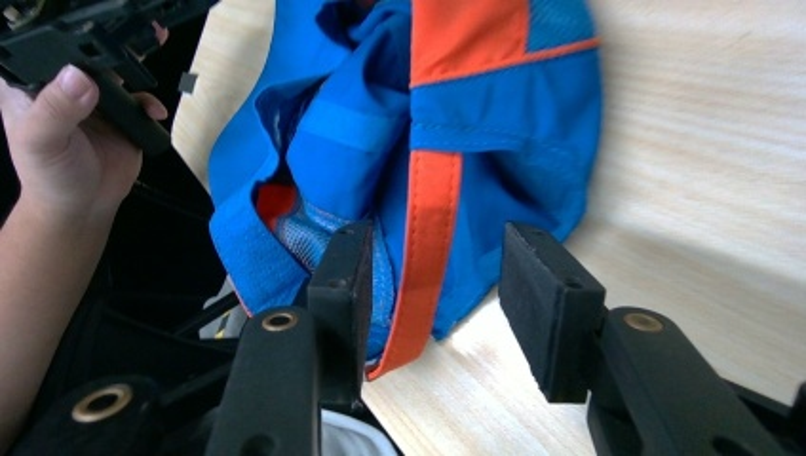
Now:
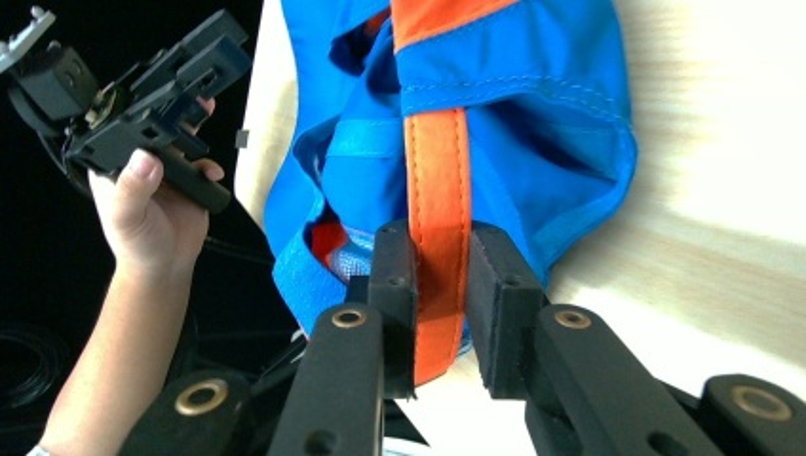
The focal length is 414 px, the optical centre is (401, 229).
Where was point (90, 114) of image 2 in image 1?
[9, 11]
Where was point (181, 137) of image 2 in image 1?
[127, 63]
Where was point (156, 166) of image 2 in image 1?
[91, 89]
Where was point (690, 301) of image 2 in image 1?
[645, 295]
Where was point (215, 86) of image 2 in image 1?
[177, 14]
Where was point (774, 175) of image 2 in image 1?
[731, 196]
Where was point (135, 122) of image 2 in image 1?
[73, 34]
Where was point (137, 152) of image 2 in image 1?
[69, 69]
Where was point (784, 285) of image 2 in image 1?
[723, 289]
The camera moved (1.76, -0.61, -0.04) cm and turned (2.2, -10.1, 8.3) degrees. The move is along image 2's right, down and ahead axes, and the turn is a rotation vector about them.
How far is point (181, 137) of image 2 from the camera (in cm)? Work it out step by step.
Match in image 1: (127, 63)
Lens distortion: small
Corrected for the turn = (127, 63) rotated by (-2.2, 10.1, -8.3) degrees = (207, 128)
Parallax in x = 207 - 181 = 26 px
Pixels from centre = 207 - 401 = -194 px
Depth = (focal length · move right - pixels from centre · move ahead) / parallax = (414 · 1.76 - (-194) · (-0.04)) / 26 = (728.64 - 7.76) / 26 = 720.88 / 26 = 27.7 cm
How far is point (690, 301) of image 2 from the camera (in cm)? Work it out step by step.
Match in image 1: (645, 295)
Lens distortion: small
Corrected for the turn = (645, 295) rotated by (-2.2, 10.1, -8.3) degrees = (767, 275)
Parallax in x = 767 - 690 = 77 px
Pixels from centre = 767 - 401 = 366 px
Depth = (focal length · move right - pixels from centre · move ahead) / parallax = (414 · 1.76 - 366 · (-0.04)) / 77 = (728.64 - (-14.64)) / 77 = 743.28 / 77 = 9.7 cm
